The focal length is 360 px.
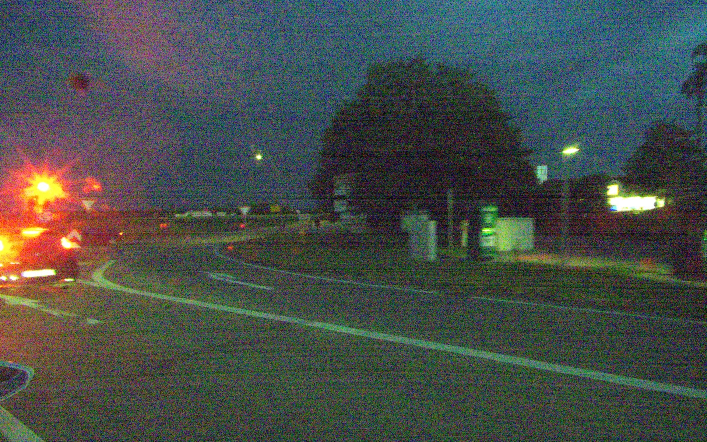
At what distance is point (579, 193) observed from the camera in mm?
30588

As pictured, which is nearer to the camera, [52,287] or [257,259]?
[52,287]

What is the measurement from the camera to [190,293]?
27.8 feet

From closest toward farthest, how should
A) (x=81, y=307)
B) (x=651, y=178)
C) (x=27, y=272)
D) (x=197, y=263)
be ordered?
(x=81, y=307) < (x=27, y=272) < (x=197, y=263) < (x=651, y=178)

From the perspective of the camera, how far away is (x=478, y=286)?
8851mm

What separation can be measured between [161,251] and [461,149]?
1857 centimetres

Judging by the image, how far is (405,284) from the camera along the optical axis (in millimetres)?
9525

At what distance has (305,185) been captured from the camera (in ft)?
109

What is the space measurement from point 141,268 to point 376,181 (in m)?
15.6

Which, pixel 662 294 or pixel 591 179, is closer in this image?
pixel 662 294

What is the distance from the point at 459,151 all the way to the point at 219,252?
602 inches

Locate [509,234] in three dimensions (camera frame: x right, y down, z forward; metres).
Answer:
(8.58, 0.34, 19.95)

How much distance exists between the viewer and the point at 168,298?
766cm

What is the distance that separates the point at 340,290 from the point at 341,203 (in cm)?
2228

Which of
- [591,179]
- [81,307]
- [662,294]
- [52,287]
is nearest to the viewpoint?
[81,307]

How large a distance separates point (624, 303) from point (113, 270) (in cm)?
1437

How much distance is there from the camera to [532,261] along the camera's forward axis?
48.0 ft

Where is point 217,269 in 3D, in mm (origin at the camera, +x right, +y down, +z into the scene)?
(-4863, 1431, 12870)

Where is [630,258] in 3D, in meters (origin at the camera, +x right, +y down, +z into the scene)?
(12.55, 1.34, 16.41)

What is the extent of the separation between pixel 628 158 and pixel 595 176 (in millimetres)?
11167

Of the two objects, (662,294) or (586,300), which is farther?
(662,294)

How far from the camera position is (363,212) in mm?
27415

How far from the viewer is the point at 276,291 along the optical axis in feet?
29.1
